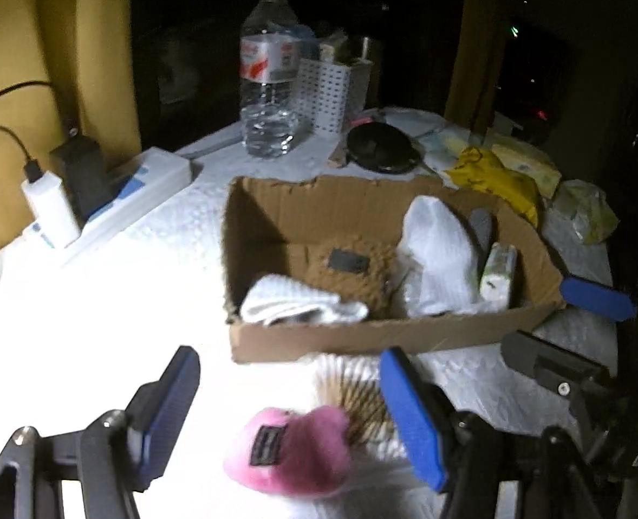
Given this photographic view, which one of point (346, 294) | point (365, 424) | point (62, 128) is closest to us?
point (365, 424)

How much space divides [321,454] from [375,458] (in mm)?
43

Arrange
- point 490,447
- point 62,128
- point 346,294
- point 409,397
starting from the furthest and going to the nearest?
point 62,128
point 346,294
point 409,397
point 490,447

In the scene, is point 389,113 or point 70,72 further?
point 389,113

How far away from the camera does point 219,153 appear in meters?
0.403

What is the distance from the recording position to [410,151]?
0.412 m

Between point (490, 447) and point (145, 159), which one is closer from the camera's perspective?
point (490, 447)

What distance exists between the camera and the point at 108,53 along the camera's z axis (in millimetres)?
209

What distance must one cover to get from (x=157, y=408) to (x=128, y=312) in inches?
7.00

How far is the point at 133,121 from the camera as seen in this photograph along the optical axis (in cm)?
30.0

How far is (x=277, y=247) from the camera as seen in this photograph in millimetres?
284

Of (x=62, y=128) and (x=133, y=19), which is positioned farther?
(x=133, y=19)

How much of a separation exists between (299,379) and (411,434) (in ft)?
0.445

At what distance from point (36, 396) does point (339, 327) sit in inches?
8.46

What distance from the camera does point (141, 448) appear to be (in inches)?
2.45

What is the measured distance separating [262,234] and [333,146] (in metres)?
0.234

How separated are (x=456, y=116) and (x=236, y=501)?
3.070ft

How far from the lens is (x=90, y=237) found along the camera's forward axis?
0.245m

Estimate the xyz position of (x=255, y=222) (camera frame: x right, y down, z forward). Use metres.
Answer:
(-0.052, -0.031, 0.269)

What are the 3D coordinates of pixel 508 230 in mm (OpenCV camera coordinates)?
(189, -29, 291)

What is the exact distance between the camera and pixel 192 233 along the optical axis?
292mm

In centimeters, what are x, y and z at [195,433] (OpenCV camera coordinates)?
(-7.3, 10.6, 17.2)

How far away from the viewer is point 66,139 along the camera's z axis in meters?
0.216
